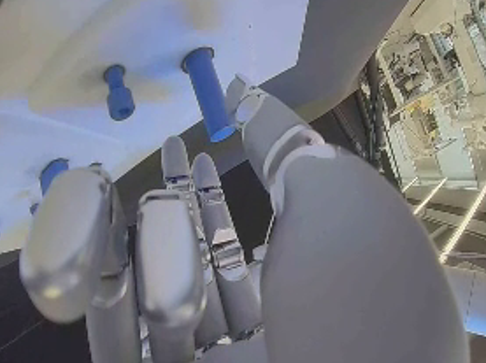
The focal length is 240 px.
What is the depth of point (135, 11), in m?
0.082
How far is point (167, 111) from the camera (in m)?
0.182
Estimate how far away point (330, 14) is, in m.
0.183
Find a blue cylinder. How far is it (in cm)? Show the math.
Pixel: (197, 65)
Edges: (195, 49), (220, 140)
Apparent size = √((220 - 195)² + (140 - 49)²) = 94 px
Real size ≈ 4.9 cm
Distance = focal length × real size / apparent size = 240 × 4.9 / 94 = 12.5 cm
